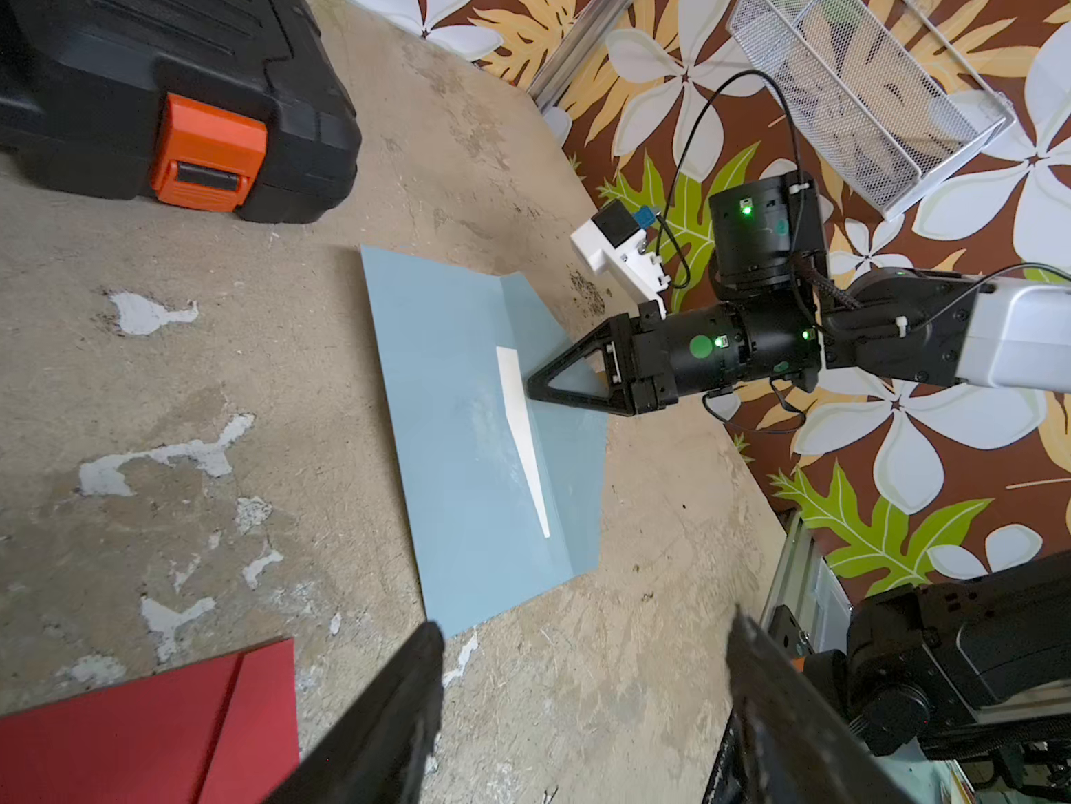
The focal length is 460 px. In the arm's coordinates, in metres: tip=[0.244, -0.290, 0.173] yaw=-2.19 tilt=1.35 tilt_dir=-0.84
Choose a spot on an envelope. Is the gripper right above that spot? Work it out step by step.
Envelope: pixel (192, 733)
Going straight down, the gripper lands at: (300, 756)
Error right in the image ≈ -0.038 m
Error up in the image ≈ 0.001 m
Image right, in the arm's axes = (cos(yaw), sin(yaw)) = (cos(-2.19), sin(-2.19)) = (-0.580, -0.814)
Image up, in the arm's axes = (-sin(yaw), cos(yaw)) = (0.814, -0.580)
Move = error right × image right + error up × image up = -0.038 × (-0.580, -0.814) + 0.001 × (0.814, -0.580) = (0.023, 0.030) m
Target = tip + move = (0.244, -0.290) + (0.023, 0.030) = (0.267, -0.260) m
Distance to move = √(0.023² + 0.030²) = 0.038 m
Lined up (within 0.02 m)? 0.038 ≥ 0.02, so no
